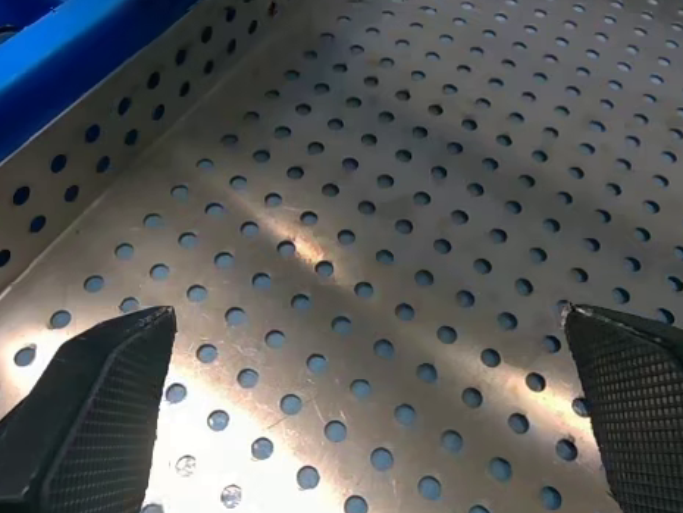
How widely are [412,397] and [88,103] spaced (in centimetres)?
14.3

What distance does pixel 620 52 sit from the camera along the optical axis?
297 mm

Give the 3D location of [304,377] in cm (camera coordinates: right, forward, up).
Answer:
(-1.2, 19.1, -4.0)

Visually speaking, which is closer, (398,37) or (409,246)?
(409,246)

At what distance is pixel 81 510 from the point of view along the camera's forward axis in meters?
0.062

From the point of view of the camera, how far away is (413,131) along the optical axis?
0.255 m

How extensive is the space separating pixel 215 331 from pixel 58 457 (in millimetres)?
138

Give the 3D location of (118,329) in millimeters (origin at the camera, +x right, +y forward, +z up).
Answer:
(-32, 82, -11)

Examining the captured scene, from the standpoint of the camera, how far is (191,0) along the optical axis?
217 mm

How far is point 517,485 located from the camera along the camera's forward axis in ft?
0.596

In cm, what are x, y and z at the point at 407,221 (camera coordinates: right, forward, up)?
(2.6, 22.9, 1.4)

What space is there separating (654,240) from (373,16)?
0.166 m

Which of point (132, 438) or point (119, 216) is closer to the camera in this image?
point (132, 438)

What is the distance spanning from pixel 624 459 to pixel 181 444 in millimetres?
130

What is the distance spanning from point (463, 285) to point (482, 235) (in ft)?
0.082

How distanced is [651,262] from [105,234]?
8.24 inches

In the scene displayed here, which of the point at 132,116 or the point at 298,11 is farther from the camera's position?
the point at 298,11

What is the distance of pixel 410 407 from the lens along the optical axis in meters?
0.190

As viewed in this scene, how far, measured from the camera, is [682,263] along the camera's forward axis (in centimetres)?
23.4

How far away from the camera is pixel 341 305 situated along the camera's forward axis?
20.6 centimetres

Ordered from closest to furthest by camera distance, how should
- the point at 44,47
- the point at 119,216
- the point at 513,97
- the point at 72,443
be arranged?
the point at 72,443
the point at 44,47
the point at 119,216
the point at 513,97

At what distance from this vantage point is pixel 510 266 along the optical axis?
22.4 cm

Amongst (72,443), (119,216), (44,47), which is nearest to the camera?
(72,443)
